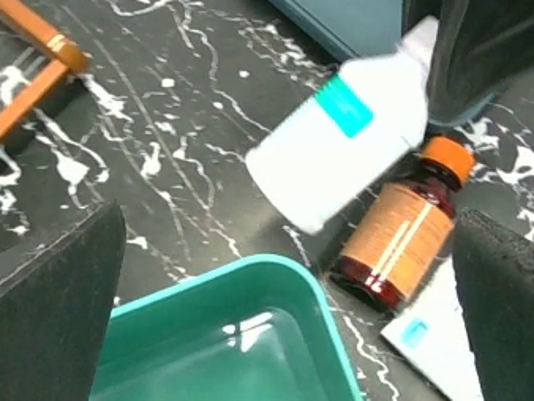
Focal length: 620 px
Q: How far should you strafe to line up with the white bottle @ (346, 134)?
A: Relative to the jaws, the side-to-side position of the white bottle @ (346, 134) is 0.9 inches right.
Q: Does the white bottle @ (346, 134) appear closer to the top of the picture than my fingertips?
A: Yes.
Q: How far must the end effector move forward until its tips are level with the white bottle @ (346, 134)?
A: The gripper's remaining advance to be level with the white bottle @ (346, 134) is 3.1 inches.
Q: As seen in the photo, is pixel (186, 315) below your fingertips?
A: Yes.
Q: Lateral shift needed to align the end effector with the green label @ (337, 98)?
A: The left/right displacement of the green label @ (337, 98) relative to the tool tip is 0.8 inches right.
